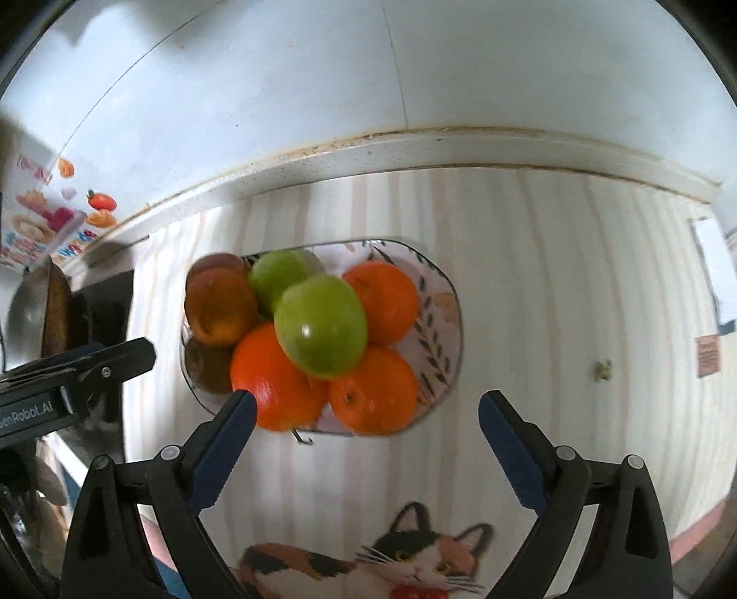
Which one is more distant from the lens: the surface at 433,540 or the surface at 318,375? -> the surface at 433,540
From where this photo was taken, how far away is the surface at 546,108, in cm? -> 17.8 centimeters
Let me know the depth of the surface at 281,355. Use cm. -> 17.9 centimeters
What's the depth to the surface at 342,207, in cm? -> 28.4 centimeters
what depth is the surface at 251,523 at
Use cm. -> 22.6 centimeters
